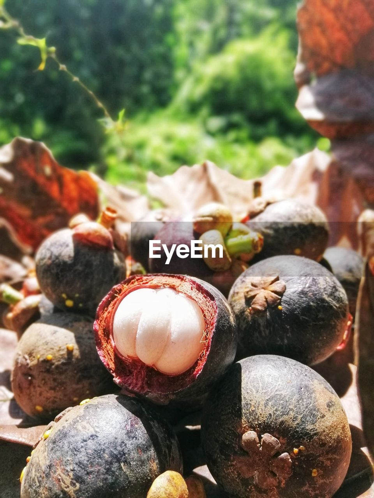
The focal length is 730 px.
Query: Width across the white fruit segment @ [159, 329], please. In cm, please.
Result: It's about 3.6 cm across.
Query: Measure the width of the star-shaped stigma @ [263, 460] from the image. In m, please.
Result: The star-shaped stigma @ [263, 460]: about 0.023 m.
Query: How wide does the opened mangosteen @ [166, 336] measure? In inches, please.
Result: I'd estimate 2.2 in.
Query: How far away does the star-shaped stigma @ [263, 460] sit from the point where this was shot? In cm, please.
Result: It's roughly 26.9 cm from the lens.
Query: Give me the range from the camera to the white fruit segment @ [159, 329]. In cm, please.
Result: I'd say 28.1 cm.
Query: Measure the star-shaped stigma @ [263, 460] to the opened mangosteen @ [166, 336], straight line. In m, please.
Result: Close to 0.059 m.
